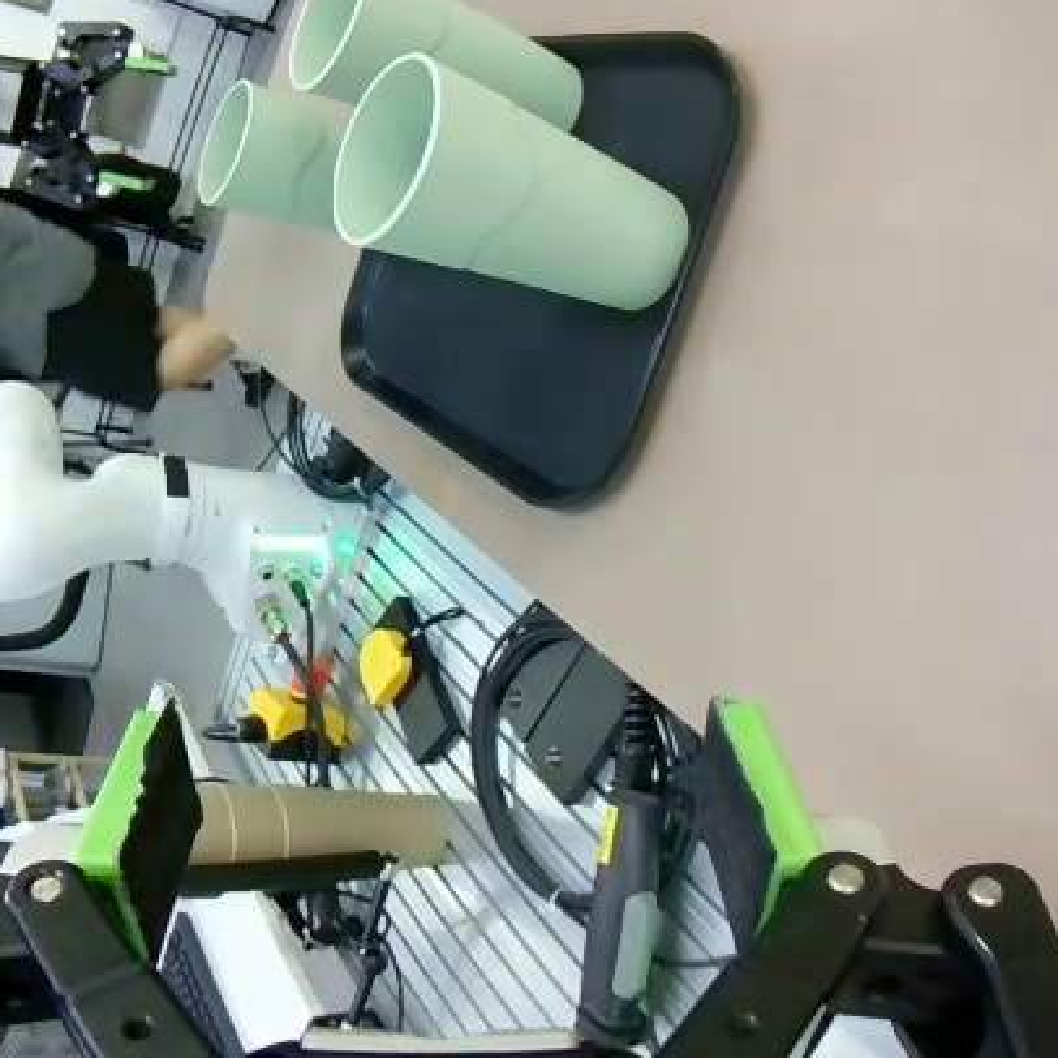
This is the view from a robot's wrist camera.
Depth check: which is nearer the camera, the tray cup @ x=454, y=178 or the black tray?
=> the tray cup
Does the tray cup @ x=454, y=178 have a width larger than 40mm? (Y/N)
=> Y
